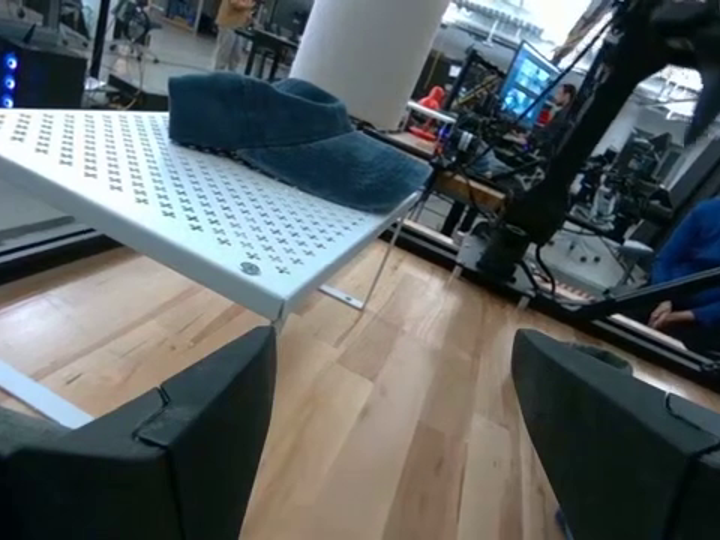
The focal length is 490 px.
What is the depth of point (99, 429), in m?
0.06
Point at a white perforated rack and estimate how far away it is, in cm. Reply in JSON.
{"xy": [249, 234], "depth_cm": 25.5}
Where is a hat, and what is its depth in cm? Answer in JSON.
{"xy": [279, 122], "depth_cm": 36.4}
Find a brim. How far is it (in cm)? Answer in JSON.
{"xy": [350, 170], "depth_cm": 37.2}
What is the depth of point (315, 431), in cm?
35.3
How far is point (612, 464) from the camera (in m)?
0.07
